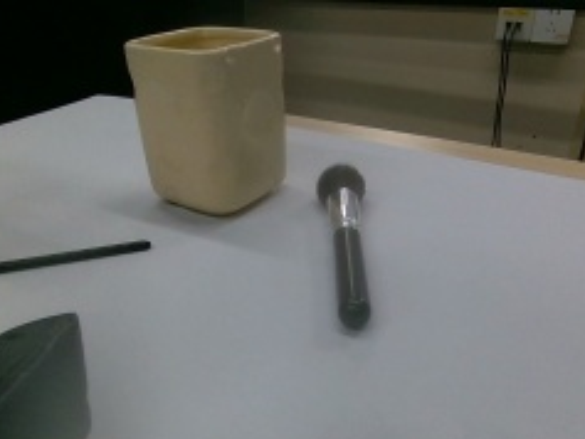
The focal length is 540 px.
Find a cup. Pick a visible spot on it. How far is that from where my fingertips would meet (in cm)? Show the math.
Where the fingertips would meet: at (340, 326), depth ≈ 11.2 cm
Cup: at (206, 67), depth ≈ 31.2 cm
Forward = object depth − fingertip depth = 31.2 − 11.2 = 20.0 cm
Right of the fingertips ≈ -6.2 cm
Down from the fingertips ≈ -13.9 cm
Total distance = √(forward² + right² + down²) = √(20.0² + (-6.2)² + (-13.9)²) = 25.1 cm
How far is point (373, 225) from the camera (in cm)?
35.4
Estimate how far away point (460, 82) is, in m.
1.441
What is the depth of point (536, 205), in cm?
36.9
